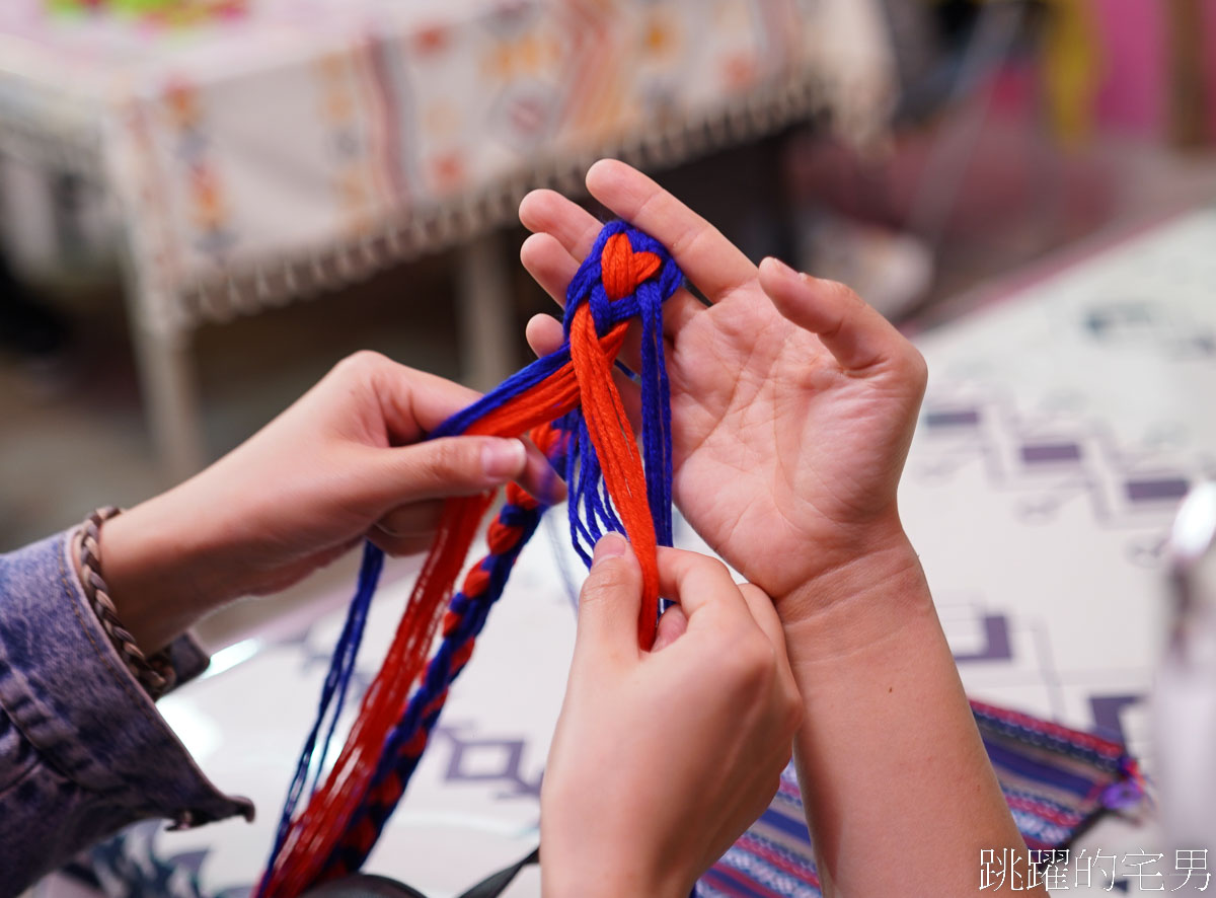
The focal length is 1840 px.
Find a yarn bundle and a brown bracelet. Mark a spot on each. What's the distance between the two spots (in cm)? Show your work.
Yarn bundle: at (597, 504), depth ≈ 56.3 cm
Brown bracelet: at (107, 614), depth ≈ 57.1 cm
Difference across the image ≈ 15.6 cm
Depth difference = 57.1 − 56.3 = 0.8 cm
Straight-line distance = √(difference across the image² + depth difference²) = √(15.6² + 0.8²) = 15.6 cm
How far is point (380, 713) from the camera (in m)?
0.595
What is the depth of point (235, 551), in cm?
58.9
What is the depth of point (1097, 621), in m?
0.700
